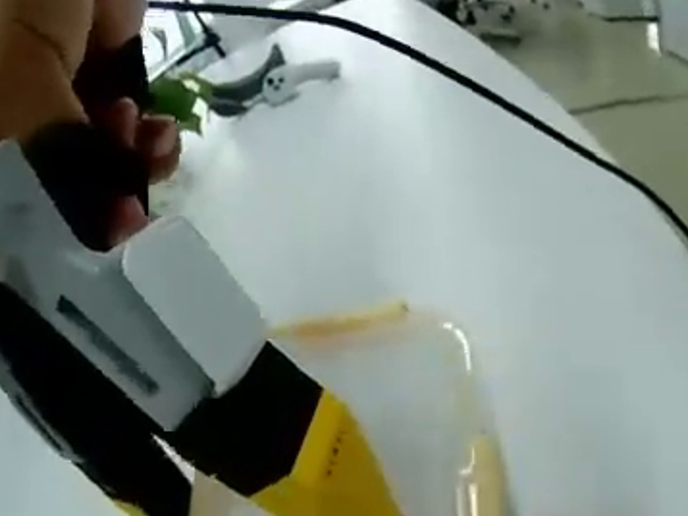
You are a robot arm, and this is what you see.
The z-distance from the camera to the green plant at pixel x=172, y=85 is 487 millimeters.
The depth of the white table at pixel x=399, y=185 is 347 millimeters.
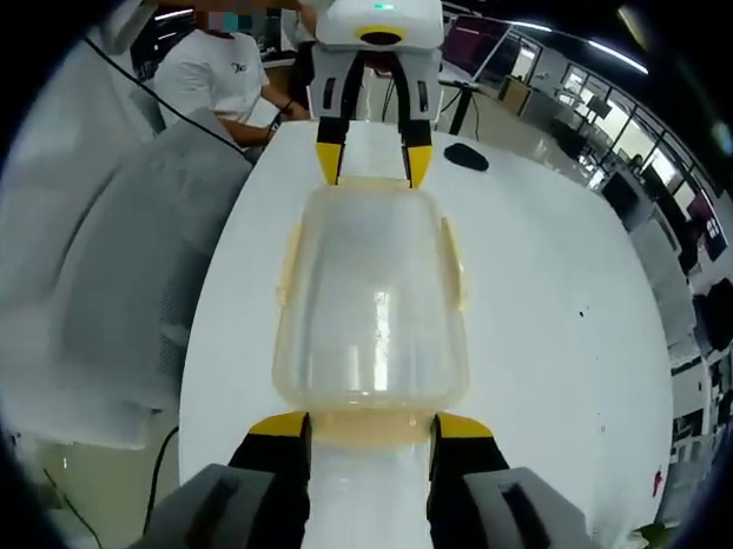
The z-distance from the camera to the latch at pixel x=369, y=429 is 103 millimeters.
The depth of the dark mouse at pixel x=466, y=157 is 463 millimeters.
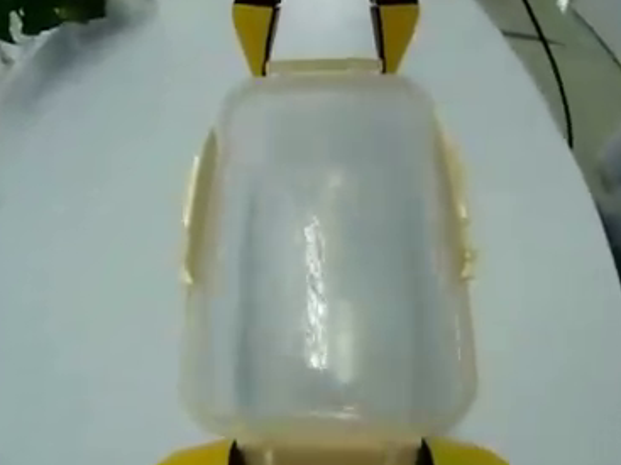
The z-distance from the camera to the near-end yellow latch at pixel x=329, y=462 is 105 millimeters.
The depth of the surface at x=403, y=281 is 205 millimeters.
